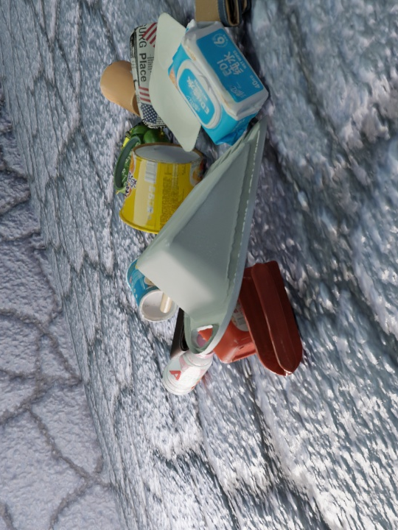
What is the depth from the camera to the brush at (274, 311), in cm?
85.6
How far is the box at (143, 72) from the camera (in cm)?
107.7
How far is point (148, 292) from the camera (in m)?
1.190
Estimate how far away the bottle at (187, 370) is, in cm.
122.2
